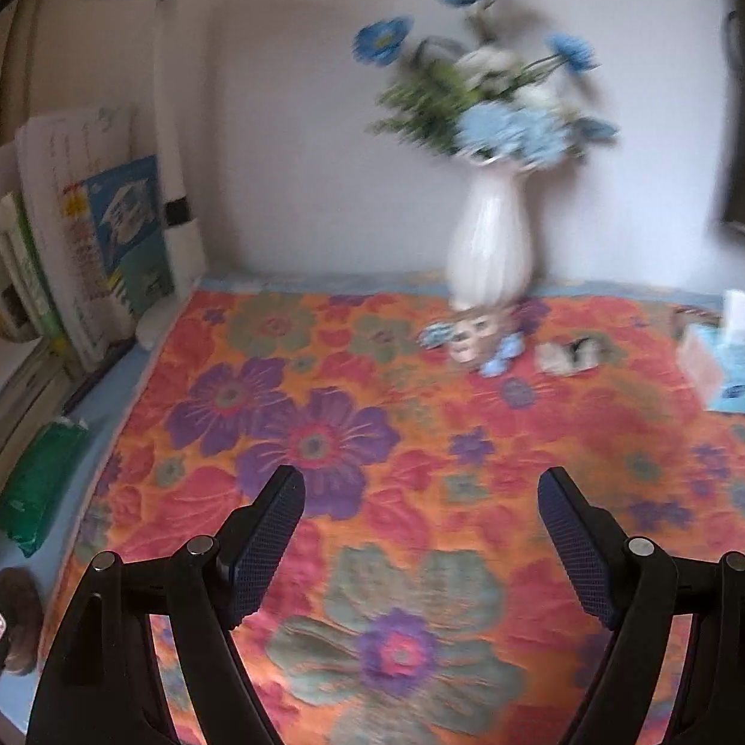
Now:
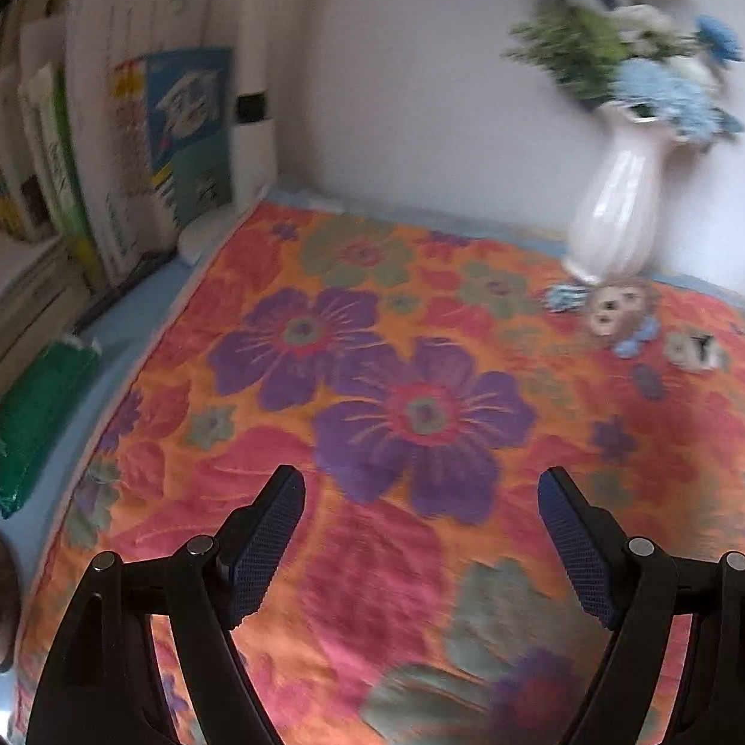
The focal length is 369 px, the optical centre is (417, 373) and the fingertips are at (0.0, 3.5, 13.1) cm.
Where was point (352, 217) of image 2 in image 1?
[268, 294]
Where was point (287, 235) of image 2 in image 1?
[216, 319]
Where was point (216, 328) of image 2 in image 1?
[169, 401]
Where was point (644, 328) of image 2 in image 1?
[504, 348]
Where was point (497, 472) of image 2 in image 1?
[365, 482]
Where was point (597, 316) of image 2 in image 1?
[452, 348]
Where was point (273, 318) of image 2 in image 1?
[209, 389]
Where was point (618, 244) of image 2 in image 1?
[488, 277]
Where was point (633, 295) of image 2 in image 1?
[485, 322]
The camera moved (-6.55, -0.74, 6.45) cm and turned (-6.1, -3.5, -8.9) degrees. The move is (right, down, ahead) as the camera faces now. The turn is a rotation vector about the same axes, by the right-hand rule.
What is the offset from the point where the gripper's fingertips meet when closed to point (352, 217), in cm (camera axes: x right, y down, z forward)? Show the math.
Match in image 1: (268, 294)
Lens distortion: too large to triangulate
Estimated depth ≈ 32.0 cm
Right of the camera ≈ -6.1 cm
Down from the camera ≈ -14.6 cm
Offset = (right, down, depth) - fingertips = (-6.1, -14.6, 32.0) - (0.0, 3.5, 13.1) = (-6.1, -18.1, 18.9) cm
Between the fingers? no
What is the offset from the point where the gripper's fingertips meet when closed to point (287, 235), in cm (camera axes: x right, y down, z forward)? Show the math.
Match in image 1: (216, 319)
Lens distortion: too large to triangulate
Estimated depth ≈ 28.1 cm
Right of the camera ≈ -10.9 cm
Down from the camera ≈ -11.6 cm
Offset = (right, down, depth) - fingertips = (-10.9, -11.6, 28.1) - (0.0, 3.5, 13.1) = (-10.9, -15.1, 15.0) cm
Between the fingers? no
